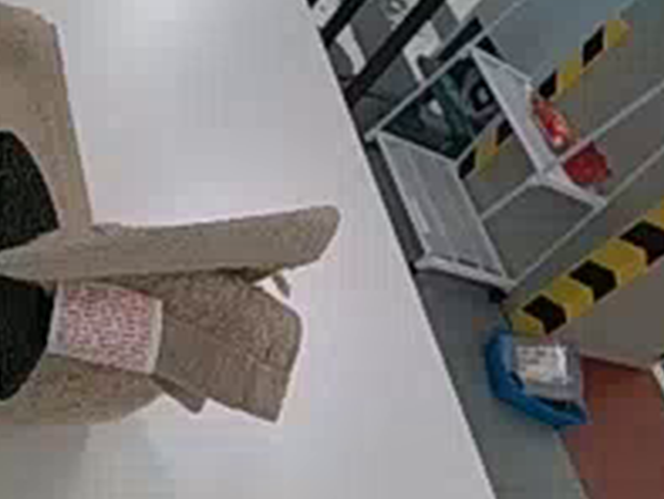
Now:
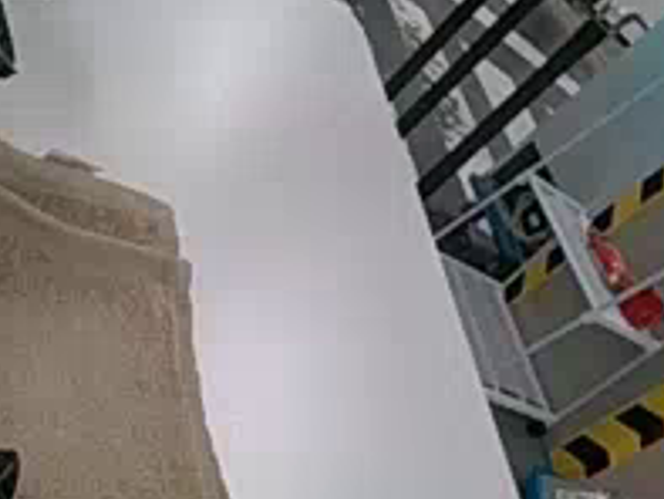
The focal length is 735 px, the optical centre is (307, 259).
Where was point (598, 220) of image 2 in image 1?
[543, 88]
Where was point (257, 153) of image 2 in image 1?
[155, 13]
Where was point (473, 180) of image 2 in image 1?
[420, 61]
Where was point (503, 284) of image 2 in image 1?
[457, 161]
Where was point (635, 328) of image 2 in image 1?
[580, 187]
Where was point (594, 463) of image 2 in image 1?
[552, 320]
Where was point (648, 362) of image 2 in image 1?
[596, 219]
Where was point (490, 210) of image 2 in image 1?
[438, 90]
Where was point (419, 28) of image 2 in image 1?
out of view
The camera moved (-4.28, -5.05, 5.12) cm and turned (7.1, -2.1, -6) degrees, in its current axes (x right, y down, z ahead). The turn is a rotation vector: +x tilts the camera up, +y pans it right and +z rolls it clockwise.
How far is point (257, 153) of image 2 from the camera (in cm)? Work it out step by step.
Match in image 1: (155, 13)
Lens distortion: small
Without the rotation = (155, 13) rotated by (-7.1, 2.1, 6) degrees = (208, 99)
Disparity in y = 99 - 153 = -54 px
Pixels from centre = 99 - 259 = -160 px
Depth = (focal length * move down - pixels from centre * move ahead) / disparity = (735 * (-5.05) - (-160) * 5.12) / (-54) = (-3711.75 - (-819.2)) / (-54) = -2892.55 / (-54) = 53.6 cm
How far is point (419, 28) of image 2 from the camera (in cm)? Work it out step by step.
Match in image 1: out of view, so can't triangulate
Depth by eye ≈ 435.3 cm
